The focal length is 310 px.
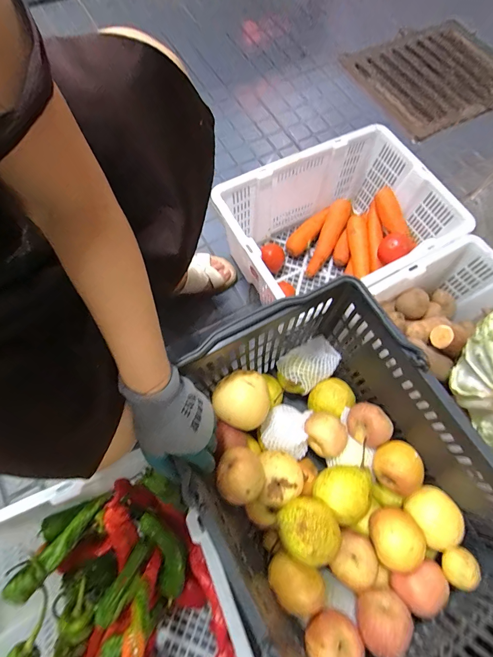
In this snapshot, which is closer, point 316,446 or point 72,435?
point 72,435

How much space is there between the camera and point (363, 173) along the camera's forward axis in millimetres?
681

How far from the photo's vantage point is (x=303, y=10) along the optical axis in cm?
102.4

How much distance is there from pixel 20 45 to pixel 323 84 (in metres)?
0.990

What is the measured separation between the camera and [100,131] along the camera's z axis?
0.932 feet

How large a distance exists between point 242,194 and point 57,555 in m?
0.642

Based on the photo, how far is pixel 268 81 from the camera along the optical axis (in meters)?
0.929

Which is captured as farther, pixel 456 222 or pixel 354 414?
pixel 456 222

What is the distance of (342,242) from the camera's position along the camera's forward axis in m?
0.682

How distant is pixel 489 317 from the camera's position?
0.384m

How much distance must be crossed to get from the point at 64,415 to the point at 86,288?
0.144 metres

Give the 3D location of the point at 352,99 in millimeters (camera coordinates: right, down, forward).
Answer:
(296, -642, 871)

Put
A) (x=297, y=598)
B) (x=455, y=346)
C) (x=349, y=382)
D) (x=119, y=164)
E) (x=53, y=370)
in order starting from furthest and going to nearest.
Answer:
(x=349, y=382) → (x=455, y=346) → (x=297, y=598) → (x=53, y=370) → (x=119, y=164)

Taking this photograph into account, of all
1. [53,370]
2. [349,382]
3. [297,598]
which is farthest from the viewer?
[349,382]

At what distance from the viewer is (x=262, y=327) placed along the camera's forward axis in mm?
412

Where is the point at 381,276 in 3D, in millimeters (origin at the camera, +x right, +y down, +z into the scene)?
(226, -87, 519)

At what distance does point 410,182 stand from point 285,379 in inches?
18.13

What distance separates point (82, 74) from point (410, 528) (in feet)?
2.014

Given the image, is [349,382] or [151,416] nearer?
[151,416]

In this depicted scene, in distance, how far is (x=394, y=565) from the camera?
397 mm

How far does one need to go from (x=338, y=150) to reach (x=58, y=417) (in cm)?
65.3

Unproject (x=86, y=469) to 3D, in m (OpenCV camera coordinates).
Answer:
(-0.165, 0.146, 0.321)

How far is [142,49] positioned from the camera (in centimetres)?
25.2
